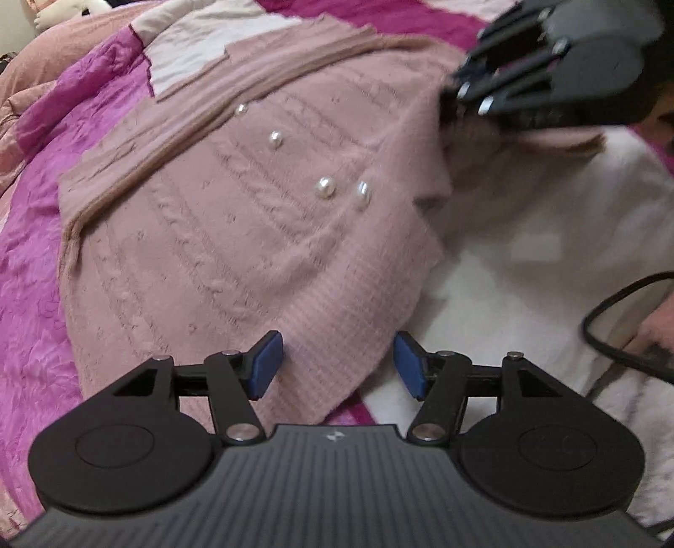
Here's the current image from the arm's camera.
The spot at [130, 99] and the spot at [71, 266]: which of them is farther from the lens?
Answer:
spot at [130, 99]
Taking 10 cm as the threshold, is the spot at [591, 163] beyond it from the camera? (Y/N)
Answer:
Y
Estimate how far from the lens the spot at [216, 332] is. In cm, please. Number only.
Answer:
18.4
Which one's nearer, the spot at [442, 161] or the spot at [252, 98]?
Answer:
spot at [442, 161]
Please report the distance between the lens and the spot at [445, 85]. In cm, please. Number only.
Answer:
15.4
